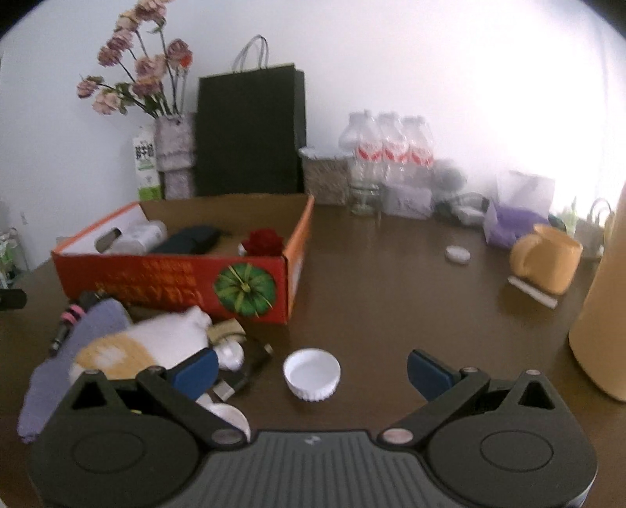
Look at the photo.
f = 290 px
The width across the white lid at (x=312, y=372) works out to 1.6 inches.
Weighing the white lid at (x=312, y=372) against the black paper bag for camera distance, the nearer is the white lid.
